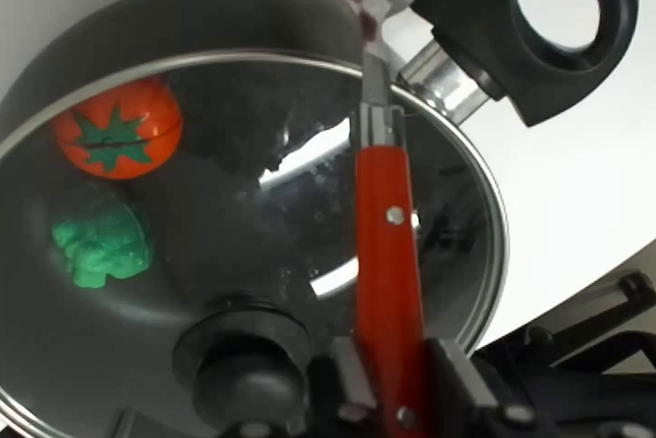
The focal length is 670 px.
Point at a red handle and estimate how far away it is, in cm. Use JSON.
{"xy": [389, 329], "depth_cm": 16.6}
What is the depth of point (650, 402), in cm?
108.2
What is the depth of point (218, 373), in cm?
25.3
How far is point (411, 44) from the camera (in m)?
0.334
